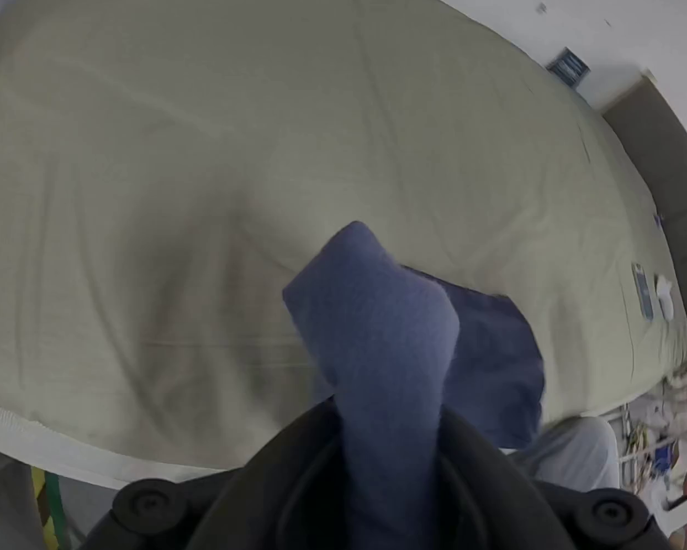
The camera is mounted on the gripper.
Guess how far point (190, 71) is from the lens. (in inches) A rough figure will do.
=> I'd estimate 12 in.
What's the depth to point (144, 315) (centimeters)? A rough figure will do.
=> The depth is 22 cm.
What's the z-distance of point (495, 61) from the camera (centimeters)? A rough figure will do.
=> Around 63 cm.
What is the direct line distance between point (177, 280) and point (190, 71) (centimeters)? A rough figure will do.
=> About 26 cm.
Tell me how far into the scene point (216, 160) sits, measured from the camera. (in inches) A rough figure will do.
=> 11 in from the camera.
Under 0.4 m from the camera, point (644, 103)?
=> No
